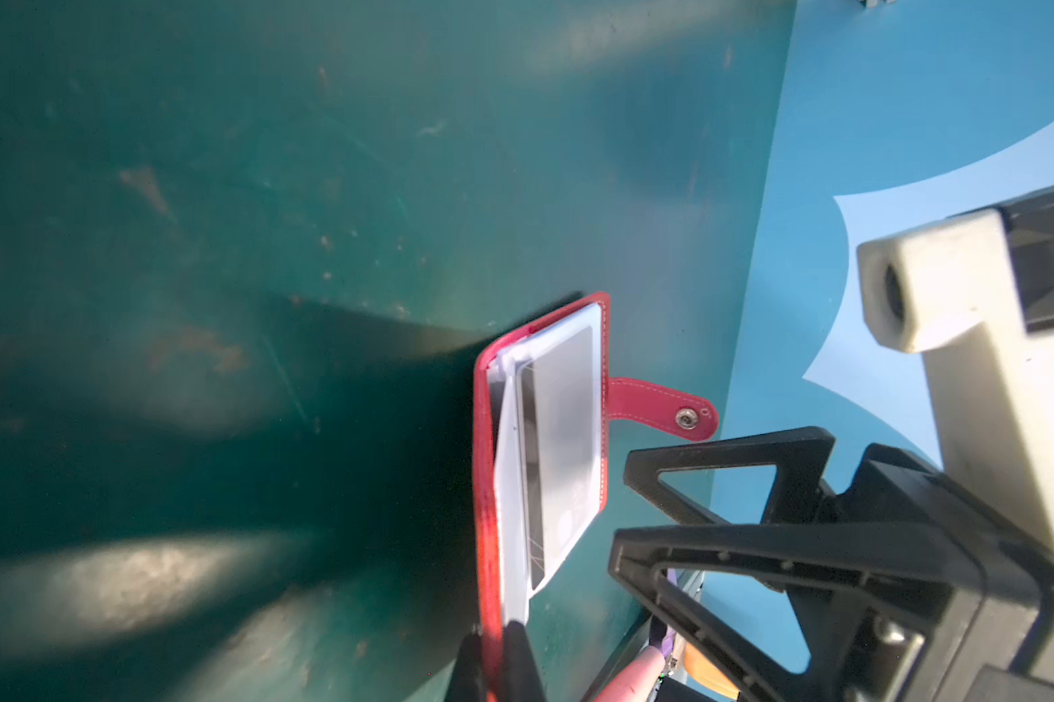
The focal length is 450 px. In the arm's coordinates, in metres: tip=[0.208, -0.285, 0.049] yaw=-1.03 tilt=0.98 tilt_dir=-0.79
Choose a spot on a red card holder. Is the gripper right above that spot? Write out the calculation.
Red card holder: pixel (637, 400)
Where the gripper would land: (377, 560)
Gap right in the image ≈ 0.123 m
Gap up in the image ≈ 0.009 m
Image right, in the arm's axes = (cos(yaw), sin(yaw)) = (cos(-1.03), sin(-1.03)) = (0.515, -0.857)
Image up, in the arm's axes = (-sin(yaw), cos(yaw)) = (0.857, 0.515)
Move = gap right × image right + gap up × image up = 0.123 × (0.515, -0.857) + 0.009 × (0.857, 0.515) = (0.071, -0.101) m
Goal = tip + move = (0.208, -0.285) + (0.071, -0.101) = (0.279, -0.386) m
Length of the move = √(0.071² + (-0.101)²) = 0.123 m
Lined up (within 0.02 m)? 0.123 ≥ 0.02, so no
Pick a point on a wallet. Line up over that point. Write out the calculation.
Wallet: pixel (547, 392)
Where the gripper would land: (377, 560)
Gap right in the image ≈ 0.065 m
Gap up in the image ≈ 0.026 m
Image right, in the arm's axes = (cos(yaw), sin(yaw)) = (cos(-1.03), sin(-1.03)) = (0.515, -0.857)
Image up, in the arm's axes = (-sin(yaw), cos(yaw)) = (0.857, 0.515)
Move = gap right × image right + gap up × image up = 0.065 × (0.515, -0.857) + 0.026 × (0.857, 0.515) = (0.056, -0.042) m
Goal = tip + move = (0.208, -0.285) + (0.056, -0.042) = (0.264, -0.327) m
Length of the move = √(0.056² + (-0.042)²) = 0.070 m
Lined up before the move (within 0.02 m)? 0.070 ≥ 0.02, so no
